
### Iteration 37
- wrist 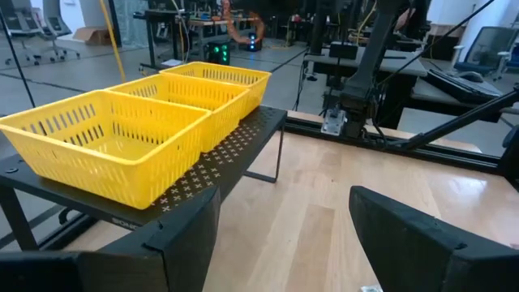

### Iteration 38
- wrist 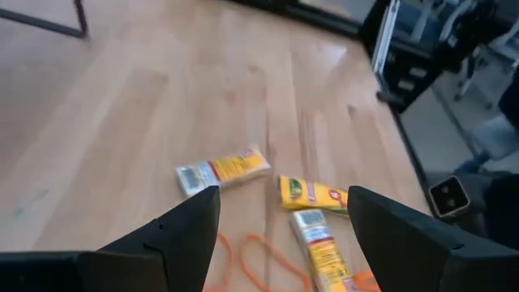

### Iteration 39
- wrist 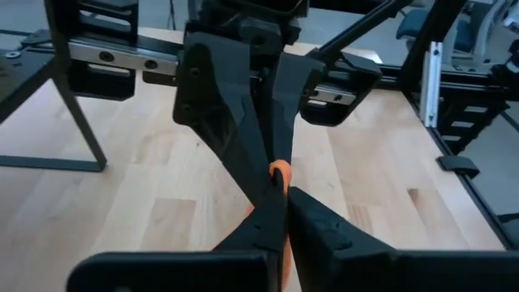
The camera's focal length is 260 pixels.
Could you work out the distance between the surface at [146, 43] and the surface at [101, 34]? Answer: About 0.020 m.
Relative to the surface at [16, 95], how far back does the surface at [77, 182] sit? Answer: About 0.126 m.
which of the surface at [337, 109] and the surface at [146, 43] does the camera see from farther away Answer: The surface at [337, 109].
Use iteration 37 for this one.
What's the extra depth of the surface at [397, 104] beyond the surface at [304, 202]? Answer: About 0.523 m.
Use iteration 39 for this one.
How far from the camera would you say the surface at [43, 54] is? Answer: About 0.225 m.
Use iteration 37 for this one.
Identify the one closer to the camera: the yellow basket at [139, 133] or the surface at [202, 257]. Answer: The surface at [202, 257].
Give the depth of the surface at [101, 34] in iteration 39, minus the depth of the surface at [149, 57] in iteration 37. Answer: -4.809 m.
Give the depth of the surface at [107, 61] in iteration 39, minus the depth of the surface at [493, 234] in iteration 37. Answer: -0.316 m.
